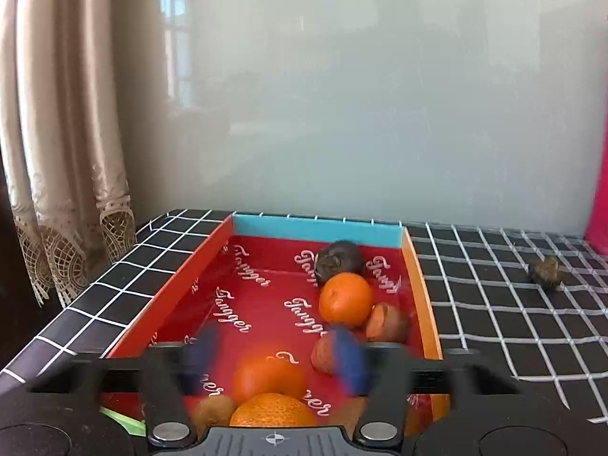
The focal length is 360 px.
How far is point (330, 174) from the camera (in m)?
0.517
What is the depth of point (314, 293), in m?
0.320
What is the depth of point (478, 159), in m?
0.453
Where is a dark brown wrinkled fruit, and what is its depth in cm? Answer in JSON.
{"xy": [342, 255], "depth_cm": 31.3}
